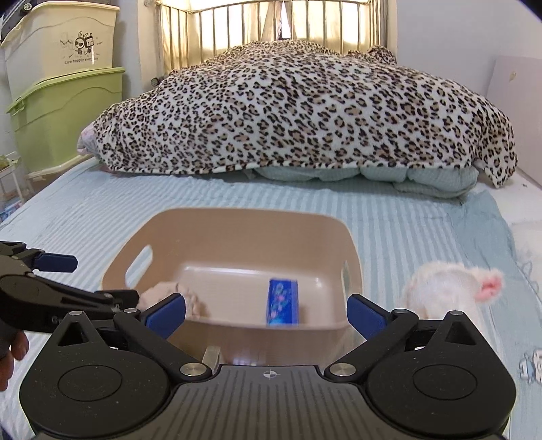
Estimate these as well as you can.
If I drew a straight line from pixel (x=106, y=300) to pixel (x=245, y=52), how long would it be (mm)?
1465
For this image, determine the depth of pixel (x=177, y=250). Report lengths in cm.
41.7
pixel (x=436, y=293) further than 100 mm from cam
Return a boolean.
true
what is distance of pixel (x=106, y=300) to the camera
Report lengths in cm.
15.2
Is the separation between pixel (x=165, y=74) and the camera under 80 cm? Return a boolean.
false
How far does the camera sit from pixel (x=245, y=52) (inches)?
44.9
